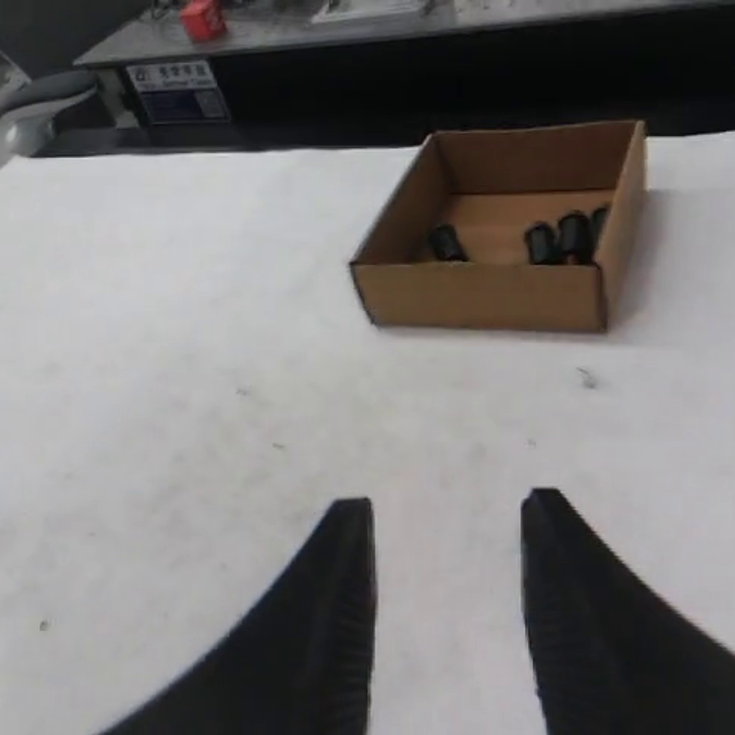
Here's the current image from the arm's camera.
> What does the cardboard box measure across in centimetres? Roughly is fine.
About 16 centimeters across.
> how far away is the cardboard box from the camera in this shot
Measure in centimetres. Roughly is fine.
56 centimeters or so.
